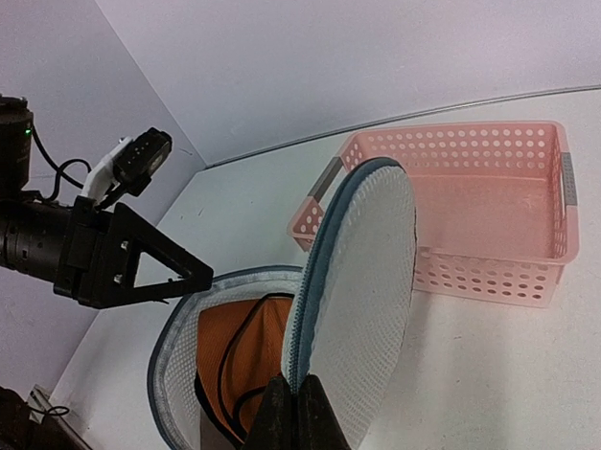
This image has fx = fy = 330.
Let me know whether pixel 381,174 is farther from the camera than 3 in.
yes
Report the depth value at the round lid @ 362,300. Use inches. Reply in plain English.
Relative to the camera, the round lid @ 362,300 sits at a depth of 5.5 in.
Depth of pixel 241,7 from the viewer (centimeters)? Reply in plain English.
Pixel 241,7 lies at roughly 57.9 cm from the camera.
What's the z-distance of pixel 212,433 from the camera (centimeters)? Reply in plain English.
Measured from the camera, pixel 212,433 is 21.3 cm away.
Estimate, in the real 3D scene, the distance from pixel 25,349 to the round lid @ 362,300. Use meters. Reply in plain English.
The segment joining pixel 25,349 and the round lid @ 362,300 has a length of 0.685 m.
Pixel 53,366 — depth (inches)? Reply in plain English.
The distance from the camera to pixel 53,366 is 19.8 in.
